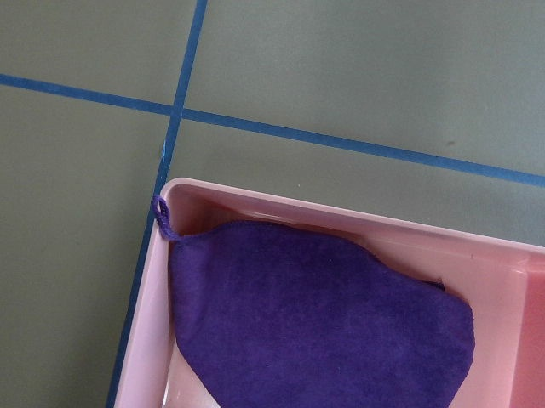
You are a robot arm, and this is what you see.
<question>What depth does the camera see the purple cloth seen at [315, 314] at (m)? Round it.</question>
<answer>About 0.35 m</answer>
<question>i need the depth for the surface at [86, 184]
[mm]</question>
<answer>About 374 mm</answer>
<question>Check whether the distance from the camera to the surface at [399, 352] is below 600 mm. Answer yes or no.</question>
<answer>Yes</answer>
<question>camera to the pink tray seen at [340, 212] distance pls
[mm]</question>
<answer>About 267 mm</answer>
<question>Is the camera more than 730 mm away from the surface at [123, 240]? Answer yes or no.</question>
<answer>No</answer>
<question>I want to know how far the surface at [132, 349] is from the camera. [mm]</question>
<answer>About 262 mm</answer>
